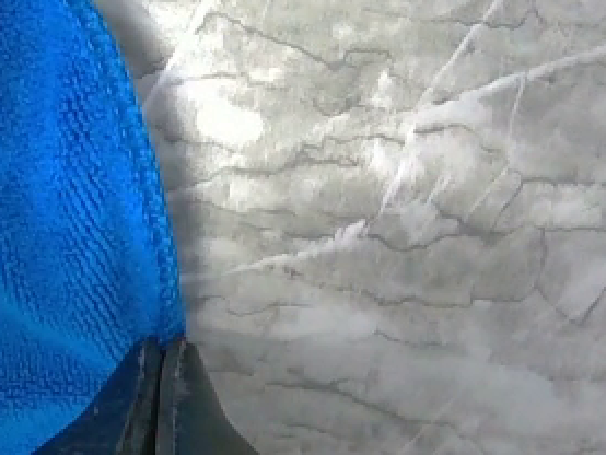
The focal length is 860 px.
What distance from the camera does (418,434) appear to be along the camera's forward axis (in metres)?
0.15

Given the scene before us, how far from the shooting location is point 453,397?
149 mm

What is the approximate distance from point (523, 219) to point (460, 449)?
0.04 meters

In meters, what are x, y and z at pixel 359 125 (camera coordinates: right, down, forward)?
(0.008, -0.015, 0.132)

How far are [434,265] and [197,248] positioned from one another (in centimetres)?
3.8

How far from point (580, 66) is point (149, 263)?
71 millimetres

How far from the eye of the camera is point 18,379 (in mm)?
151

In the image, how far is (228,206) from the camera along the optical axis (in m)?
0.14

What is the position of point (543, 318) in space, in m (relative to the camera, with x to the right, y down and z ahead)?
(0.038, 0.015, 0.143)

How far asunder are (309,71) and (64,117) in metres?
0.04

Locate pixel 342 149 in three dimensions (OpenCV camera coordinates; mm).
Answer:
(6, -12, 134)

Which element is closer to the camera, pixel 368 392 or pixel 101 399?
pixel 101 399

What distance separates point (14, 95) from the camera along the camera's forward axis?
5.11 inches

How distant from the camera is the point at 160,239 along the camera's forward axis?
13.6 cm

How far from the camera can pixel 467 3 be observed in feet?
0.41

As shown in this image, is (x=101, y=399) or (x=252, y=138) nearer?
(x=101, y=399)

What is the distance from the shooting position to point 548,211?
0.446 feet

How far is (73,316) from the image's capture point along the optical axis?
14.4cm

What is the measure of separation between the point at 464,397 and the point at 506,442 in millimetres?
12
